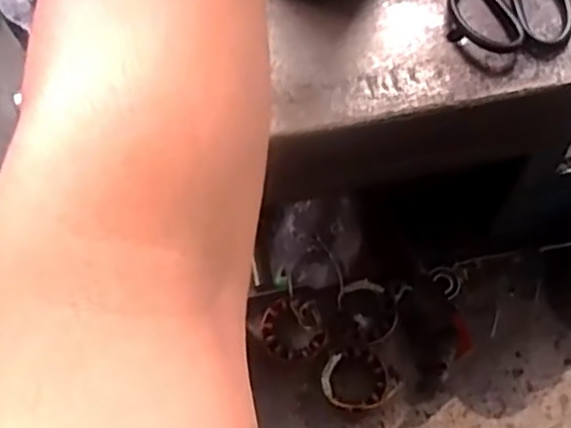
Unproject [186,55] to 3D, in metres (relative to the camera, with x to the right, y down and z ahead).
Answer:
(-0.030, -0.048, 0.198)

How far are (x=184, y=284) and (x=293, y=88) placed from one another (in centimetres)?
34.7

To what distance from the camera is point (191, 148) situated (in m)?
0.190

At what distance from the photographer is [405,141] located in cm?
80.5

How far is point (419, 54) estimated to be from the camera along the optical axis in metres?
0.515

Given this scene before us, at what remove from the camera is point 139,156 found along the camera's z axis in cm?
18.0

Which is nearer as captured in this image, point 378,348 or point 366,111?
point 366,111

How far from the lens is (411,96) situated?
501 mm

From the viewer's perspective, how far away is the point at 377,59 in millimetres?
518

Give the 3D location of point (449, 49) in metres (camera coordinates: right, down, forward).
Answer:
(0.132, -0.132, 0.513)

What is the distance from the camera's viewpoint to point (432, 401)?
833 mm

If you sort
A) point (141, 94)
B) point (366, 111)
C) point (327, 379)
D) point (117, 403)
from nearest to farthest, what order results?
point (117, 403), point (141, 94), point (366, 111), point (327, 379)

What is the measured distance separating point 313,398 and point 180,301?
695mm

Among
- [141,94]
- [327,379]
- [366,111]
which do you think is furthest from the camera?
[327,379]

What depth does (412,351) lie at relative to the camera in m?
0.854

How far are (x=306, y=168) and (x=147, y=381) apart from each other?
641 mm

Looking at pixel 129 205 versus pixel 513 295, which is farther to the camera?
pixel 513 295

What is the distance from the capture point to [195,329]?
0.614 ft

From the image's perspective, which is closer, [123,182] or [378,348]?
[123,182]

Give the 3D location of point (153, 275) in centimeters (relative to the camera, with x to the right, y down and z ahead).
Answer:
(-3.6, 1.7, 17.7)

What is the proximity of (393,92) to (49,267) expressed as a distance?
382mm

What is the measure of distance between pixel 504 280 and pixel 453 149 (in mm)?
217

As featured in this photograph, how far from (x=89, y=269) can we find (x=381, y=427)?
725mm
